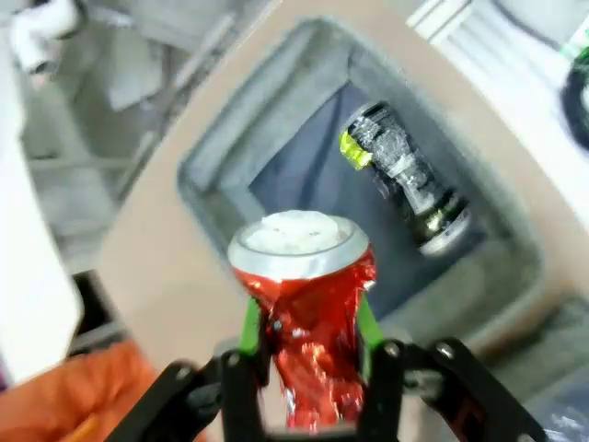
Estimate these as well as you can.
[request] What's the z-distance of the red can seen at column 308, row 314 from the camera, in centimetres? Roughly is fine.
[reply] 12
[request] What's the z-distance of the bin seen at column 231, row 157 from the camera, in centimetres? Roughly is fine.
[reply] 35
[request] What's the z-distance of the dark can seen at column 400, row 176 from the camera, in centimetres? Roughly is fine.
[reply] 26
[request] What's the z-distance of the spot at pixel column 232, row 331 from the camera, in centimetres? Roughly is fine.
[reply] 42
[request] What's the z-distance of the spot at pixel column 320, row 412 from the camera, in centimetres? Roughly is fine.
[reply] 13
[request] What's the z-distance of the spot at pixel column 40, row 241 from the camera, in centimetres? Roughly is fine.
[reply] 71
